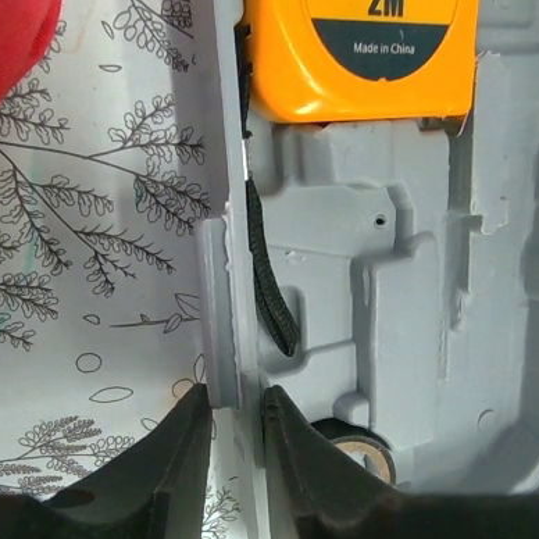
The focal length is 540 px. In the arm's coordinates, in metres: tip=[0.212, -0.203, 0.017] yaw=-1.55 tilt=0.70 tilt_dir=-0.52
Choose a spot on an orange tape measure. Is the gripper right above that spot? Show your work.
Orange tape measure: at (357, 49)
Where the gripper would land: (233, 395)
Error right in the image ≈ 0.024 m
Error up in the image ≈ 0.087 m
Image right, in the arm's axes = (cos(yaw), sin(yaw)) = (cos(-1.55), sin(-1.55)) = (0.021, -1.000)
Image up, in the arm's axes = (-sin(yaw), cos(yaw)) = (1.000, 0.021)
Move = error right × image right + error up × image up = 0.024 × (0.021, -1.000) + 0.087 × (1.000, 0.021) = (0.088, -0.022) m
New position = tip + move = (0.212, -0.203) + (0.088, -0.022) = (0.300, -0.225) m
Distance to move = √(0.088² + (-0.022)²) = 0.091 m
Lined up (within 0.02 m)? 0.091 ≥ 0.02, so no
